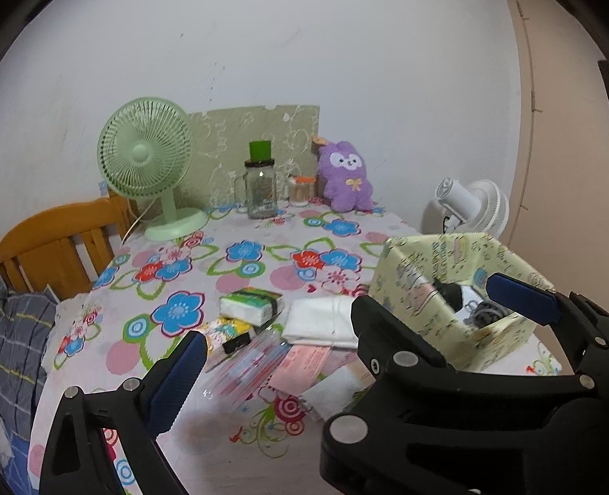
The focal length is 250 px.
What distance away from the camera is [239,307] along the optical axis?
246mm

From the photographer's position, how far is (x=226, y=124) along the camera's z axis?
0.58 meters

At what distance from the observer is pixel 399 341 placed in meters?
0.07

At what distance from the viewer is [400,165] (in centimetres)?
76.3

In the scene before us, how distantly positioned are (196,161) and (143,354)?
0.54 m

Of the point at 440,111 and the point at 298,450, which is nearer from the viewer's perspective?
the point at 298,450

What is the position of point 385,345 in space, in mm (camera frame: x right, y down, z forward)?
(27, 32, 74)

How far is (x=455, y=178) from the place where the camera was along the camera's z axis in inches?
33.13

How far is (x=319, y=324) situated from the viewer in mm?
248

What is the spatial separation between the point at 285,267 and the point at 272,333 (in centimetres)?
14.3

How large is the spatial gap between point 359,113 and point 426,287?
0.64 meters

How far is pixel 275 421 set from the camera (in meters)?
0.18

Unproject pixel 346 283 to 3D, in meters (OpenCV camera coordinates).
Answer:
(0.062, 0.053, 0.358)

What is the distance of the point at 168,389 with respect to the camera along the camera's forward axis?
0.07 m

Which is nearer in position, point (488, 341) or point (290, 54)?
point (488, 341)

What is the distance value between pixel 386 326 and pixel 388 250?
7.36 inches

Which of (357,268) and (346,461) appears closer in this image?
(346,461)
